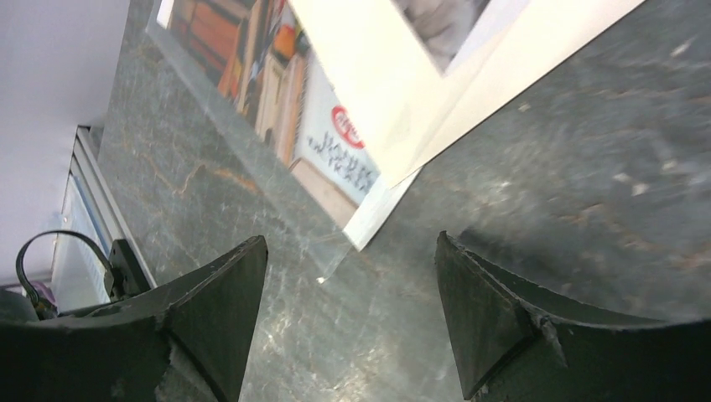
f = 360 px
Query: In this picture, how far from the camera is the spot at pixel (296, 368) (centimeters)?
Result: 22.3
Query: At what distance from the camera does the spot at pixel (320, 239) appear (centimeters)?
Result: 20.6
Query: Find the depth of the spot at pixel (345, 378). I need it in centimeters.
Result: 19.8
Query: distance camera the spot at pixel (552, 342)
I need it in centimeters.
Result: 6.1
Query: How far does the spot at pixel (70, 202) lie from the point of view of this shot (centimeters)?
Result: 51.3
Query: Depth to the spot at pixel (614, 95), please. I need it in centimeters.
Result: 11.9
Query: Please report the distance between the lens and the spot at pixel (534, 153). I need it in centimeters.
Result: 13.4
Query: What is the true 3D distance from the spot at pixel (614, 95) to the spot at pixel (534, 153) (centimeters)?
Result: 3.0
